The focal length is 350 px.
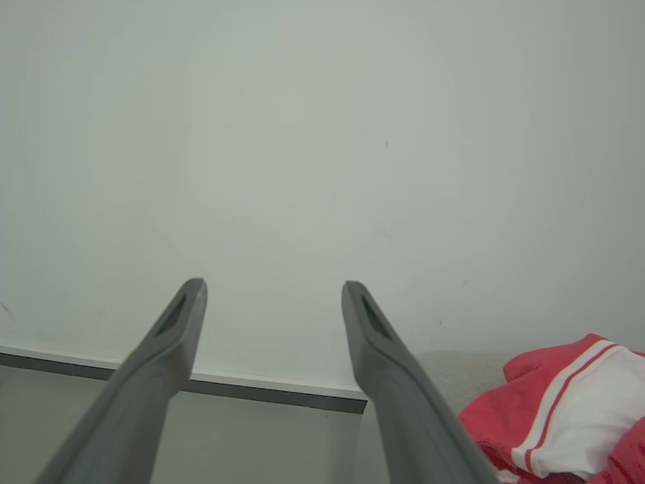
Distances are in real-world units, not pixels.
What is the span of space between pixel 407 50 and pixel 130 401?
637mm

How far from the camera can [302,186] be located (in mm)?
644

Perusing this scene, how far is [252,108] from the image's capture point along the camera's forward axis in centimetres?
60.8

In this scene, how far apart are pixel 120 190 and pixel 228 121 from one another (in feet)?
0.871

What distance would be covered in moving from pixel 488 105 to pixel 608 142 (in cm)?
20.4

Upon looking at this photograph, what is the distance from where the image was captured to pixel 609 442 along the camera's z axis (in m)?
0.236

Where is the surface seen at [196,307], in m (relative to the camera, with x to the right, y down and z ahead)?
(-0.035, 0.018, 0.091)

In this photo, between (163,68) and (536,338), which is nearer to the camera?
(163,68)

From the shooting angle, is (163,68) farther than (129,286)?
No

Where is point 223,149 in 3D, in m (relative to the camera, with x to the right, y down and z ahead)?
(-0.184, -0.171, 0.629)

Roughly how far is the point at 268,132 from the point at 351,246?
259mm

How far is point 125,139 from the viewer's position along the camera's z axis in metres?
0.626

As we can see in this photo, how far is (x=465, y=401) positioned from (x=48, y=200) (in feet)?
2.728

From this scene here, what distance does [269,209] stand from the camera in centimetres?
65.8

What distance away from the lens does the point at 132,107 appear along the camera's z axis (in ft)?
2.003

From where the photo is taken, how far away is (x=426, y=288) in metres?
0.693

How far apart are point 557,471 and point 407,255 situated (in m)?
0.454

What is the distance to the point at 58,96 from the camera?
60.6 centimetres

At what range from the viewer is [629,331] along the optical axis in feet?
2.288

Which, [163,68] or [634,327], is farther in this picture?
[634,327]

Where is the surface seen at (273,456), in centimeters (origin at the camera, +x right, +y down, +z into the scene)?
(-9.7, 43.5, 65.6)
